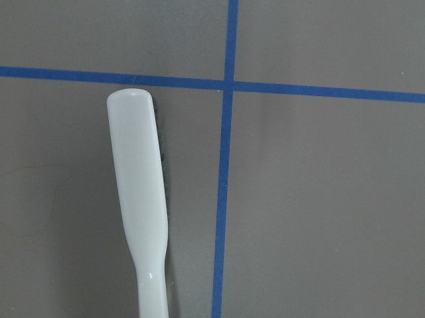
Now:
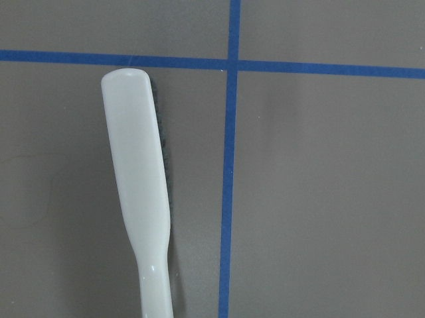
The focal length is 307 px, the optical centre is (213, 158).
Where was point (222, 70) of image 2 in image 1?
[218, 90]
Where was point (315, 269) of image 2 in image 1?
[303, 279]
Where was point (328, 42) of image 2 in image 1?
[317, 66]
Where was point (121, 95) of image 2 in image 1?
[124, 112]
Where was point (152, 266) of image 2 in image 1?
[150, 274]
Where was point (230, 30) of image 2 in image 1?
[226, 54]
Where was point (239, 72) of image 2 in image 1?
[234, 92]
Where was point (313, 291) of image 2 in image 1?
[302, 299]
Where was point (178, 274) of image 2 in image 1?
[173, 282]
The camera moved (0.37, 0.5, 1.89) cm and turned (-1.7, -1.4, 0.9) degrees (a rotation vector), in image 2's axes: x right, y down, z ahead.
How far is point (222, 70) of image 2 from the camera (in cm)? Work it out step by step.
Match in image 1: (218, 90)
Lens distortion: small
Without the rotation = (218, 90) rotated by (1.7, 1.4, -0.9) degrees = (224, 80)
Shift in y = 80 − 70 = 10 px
Pixels from centre = 80 − 158 = -78 px
Depth = (focal length × move down − pixels from centre × move ahead) ÷ shift = (307 × 0.5 − (-78) × 1.89) ÷ 10 = (153.5 − (-147.42)) ÷ 10 = 300.92 ÷ 10 = 30.1 cm
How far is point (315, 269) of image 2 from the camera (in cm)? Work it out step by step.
Match in image 1: (303, 279)
Lens distortion: small
Without the rotation = (303, 279) rotated by (1.7, 1.4, -0.9) degrees = (312, 268)
Shift in x = 312 − 315 = -3 px, too small to triangulate
Depth ≈ 31.7 cm
